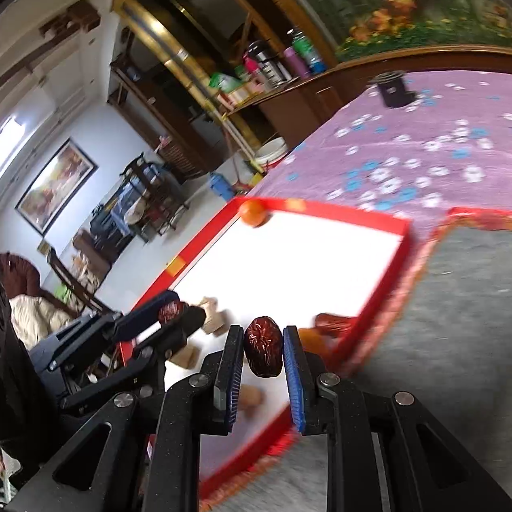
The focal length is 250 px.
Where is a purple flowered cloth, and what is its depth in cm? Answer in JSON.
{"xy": [369, 155], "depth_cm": 28.3}
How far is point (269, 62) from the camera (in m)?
1.285
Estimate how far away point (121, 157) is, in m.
4.125
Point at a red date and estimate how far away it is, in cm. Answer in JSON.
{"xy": [264, 339], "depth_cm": 11.3}
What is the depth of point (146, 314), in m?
0.159
